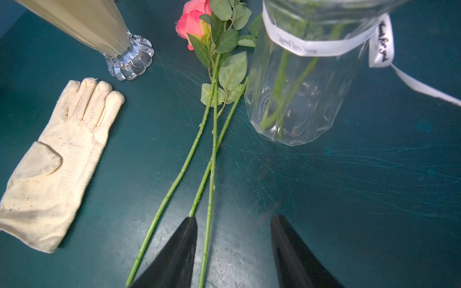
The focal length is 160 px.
Viewed through the wrist-mounted camera, the green stem at x=233, y=109 is displaced vertically from the gripper's boresight by one centimetre up.
Ignoring sideways offset, the beige glove at x=51, y=175 is ahead of the fingertips along the gripper's pointing direction by fourteen centimetres.
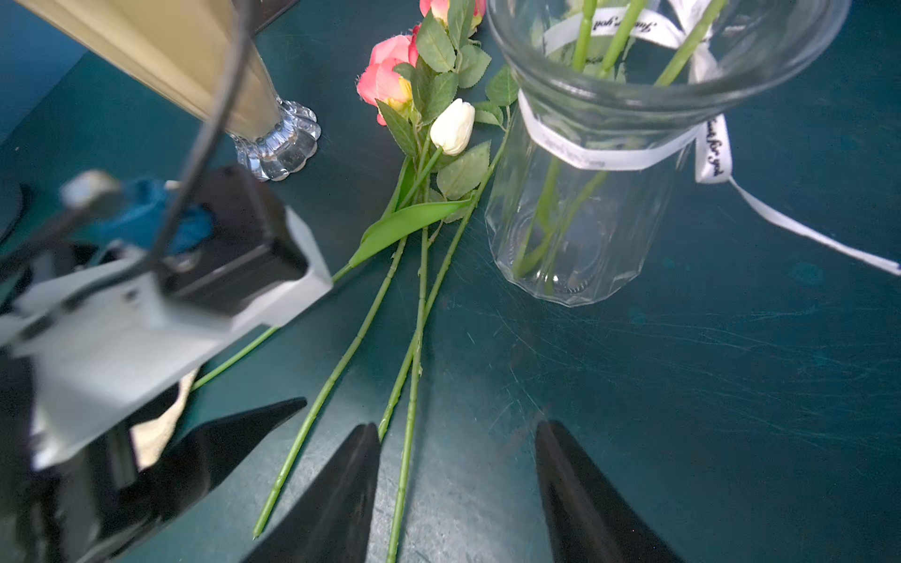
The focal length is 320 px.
Viewed through the wrist-mounted camera, the white tulip at x=452, y=127 is displaced vertically from the gripper's boresight by seven centimetres up.
Ignoring sideways offset, the green stem at x=464, y=221 is ahead of the fingertips along the gripper's pointing direction by twenty centimetres.
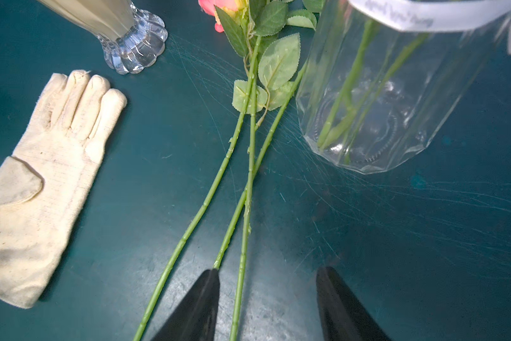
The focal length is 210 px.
Viewed through the wrist-mounted camera, the green stem at x=270, y=136 is displaced vertically from the gripper's boresight by one centimetre up.
Ignoring sideways offset, the beige glove at x=32, y=200 is ahead of the fingertips along the gripper's pointing direction by fourteen centimetres.
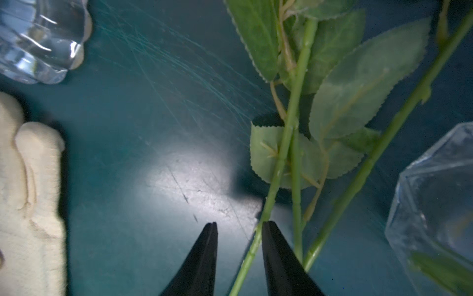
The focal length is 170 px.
Viewed through the wrist-mounted camera, the green stem at x=416, y=97 is displaced vertically from the gripper's boresight by seven centimetres up.
Ignoring sideways offset, the green stem at x=416, y=97 is ahead of the fingertips along the gripper's pointing direction by three centimetres.
